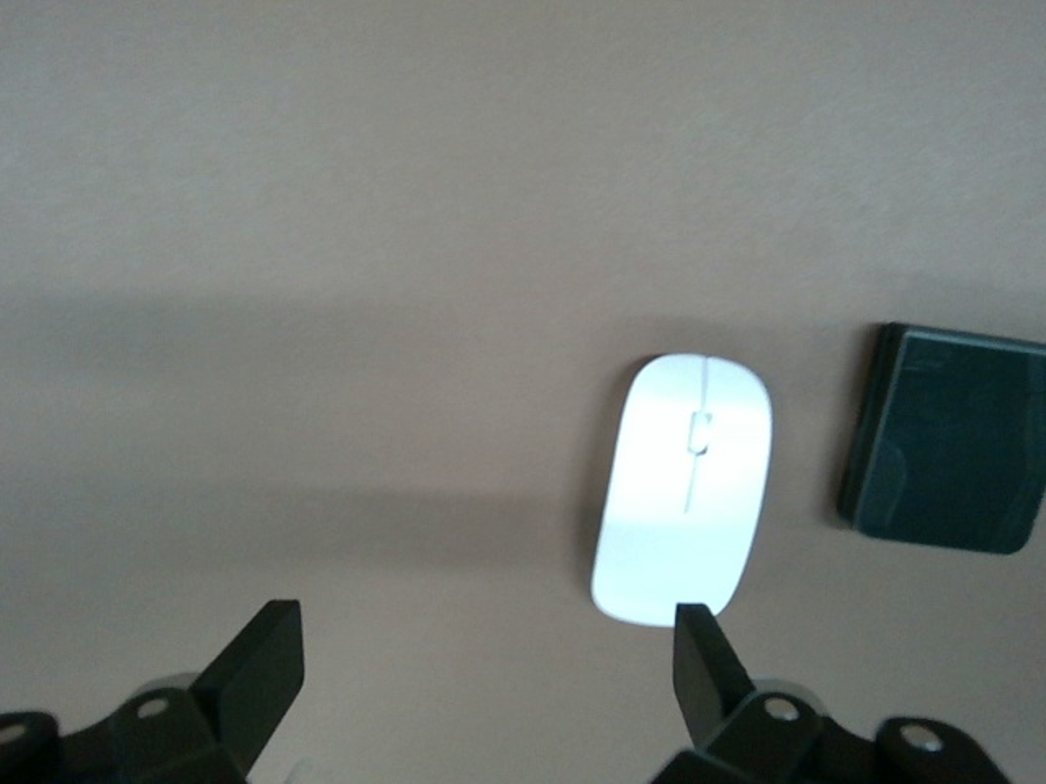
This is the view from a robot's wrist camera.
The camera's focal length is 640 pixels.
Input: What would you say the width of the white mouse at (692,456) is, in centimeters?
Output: Around 6 centimeters, I'd say.
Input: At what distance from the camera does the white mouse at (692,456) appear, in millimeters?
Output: Estimated at 226 millimeters.
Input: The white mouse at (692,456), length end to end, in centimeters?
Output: I'd put the white mouse at (692,456) at 11 centimeters.
